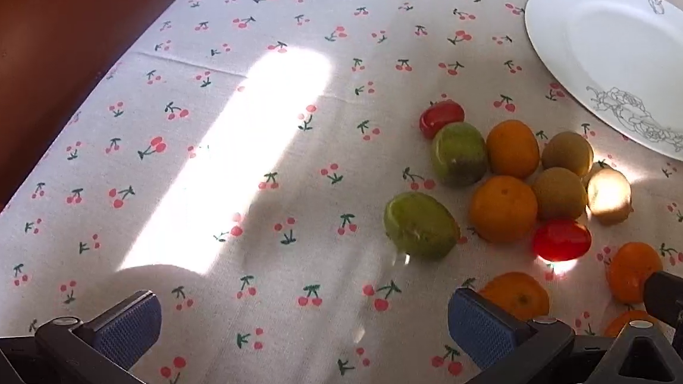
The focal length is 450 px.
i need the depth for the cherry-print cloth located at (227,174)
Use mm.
242 mm
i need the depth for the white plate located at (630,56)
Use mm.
258 mm
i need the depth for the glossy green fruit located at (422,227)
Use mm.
190 mm
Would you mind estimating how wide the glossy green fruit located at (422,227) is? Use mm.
35 mm
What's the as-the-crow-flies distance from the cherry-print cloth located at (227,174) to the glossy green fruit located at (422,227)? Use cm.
11.0 cm
